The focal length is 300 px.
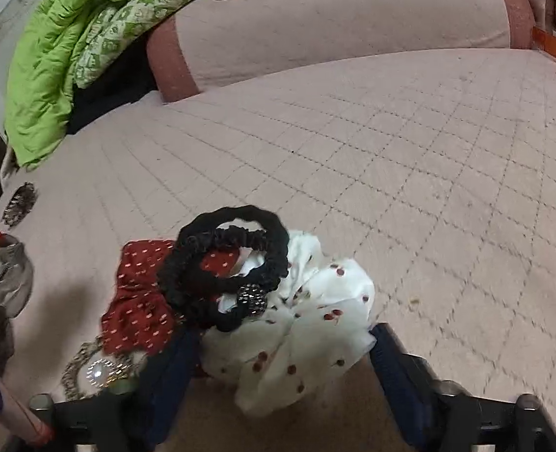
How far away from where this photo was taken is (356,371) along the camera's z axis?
0.132m

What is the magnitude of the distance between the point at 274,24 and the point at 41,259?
19.67 inches

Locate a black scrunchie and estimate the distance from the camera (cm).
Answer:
[225, 267], 14.3 cm

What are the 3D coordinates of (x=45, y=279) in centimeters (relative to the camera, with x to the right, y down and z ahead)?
(-25.9, 5.3, 25.9)

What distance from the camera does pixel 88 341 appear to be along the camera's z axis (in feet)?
0.613

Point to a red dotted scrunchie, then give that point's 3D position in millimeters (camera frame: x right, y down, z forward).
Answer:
[141,296], at (-79, 40, 160)

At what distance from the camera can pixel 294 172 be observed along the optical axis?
0.827 ft

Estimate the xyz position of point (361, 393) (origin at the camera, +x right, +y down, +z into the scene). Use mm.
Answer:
(40, 79, 123)

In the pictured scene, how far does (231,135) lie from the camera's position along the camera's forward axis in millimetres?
330

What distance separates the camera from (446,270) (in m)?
0.155

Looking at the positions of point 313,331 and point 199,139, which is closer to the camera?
point 313,331

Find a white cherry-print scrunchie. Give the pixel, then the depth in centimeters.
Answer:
(297, 331), 11.0 centimeters

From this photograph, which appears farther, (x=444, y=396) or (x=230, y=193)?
(x=230, y=193)

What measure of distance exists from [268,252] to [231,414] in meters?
0.086

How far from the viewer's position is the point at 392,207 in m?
0.198

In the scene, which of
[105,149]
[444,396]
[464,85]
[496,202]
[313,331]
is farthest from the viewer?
[105,149]

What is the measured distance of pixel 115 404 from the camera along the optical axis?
60 millimetres

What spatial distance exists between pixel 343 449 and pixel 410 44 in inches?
22.30

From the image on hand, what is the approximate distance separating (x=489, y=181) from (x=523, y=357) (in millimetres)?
134

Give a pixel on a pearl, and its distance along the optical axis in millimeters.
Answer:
(100,369), 167 millimeters

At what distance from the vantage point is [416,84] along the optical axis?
315 millimetres
